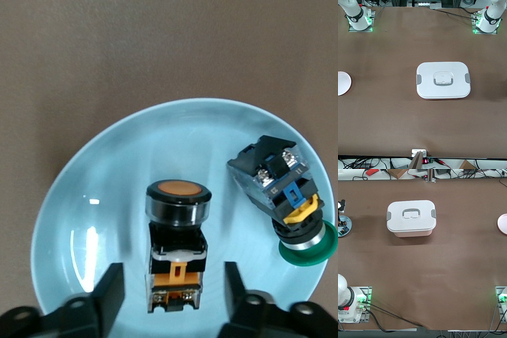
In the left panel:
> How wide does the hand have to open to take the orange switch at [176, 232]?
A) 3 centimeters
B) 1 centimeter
A)
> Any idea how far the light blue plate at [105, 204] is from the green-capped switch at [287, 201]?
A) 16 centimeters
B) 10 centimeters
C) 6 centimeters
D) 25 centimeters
B)
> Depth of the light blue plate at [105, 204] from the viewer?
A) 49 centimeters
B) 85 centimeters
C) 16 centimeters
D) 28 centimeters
C)
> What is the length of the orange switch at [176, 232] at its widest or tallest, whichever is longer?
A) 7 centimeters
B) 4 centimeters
A)
